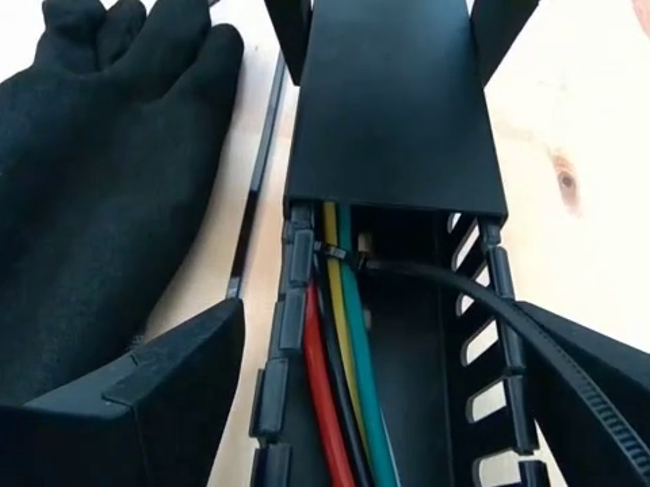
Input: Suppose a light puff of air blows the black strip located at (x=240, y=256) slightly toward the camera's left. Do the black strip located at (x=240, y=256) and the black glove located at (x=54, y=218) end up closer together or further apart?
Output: closer together
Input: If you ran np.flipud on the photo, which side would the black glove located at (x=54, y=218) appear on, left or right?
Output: left
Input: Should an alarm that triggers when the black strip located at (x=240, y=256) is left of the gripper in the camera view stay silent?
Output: no
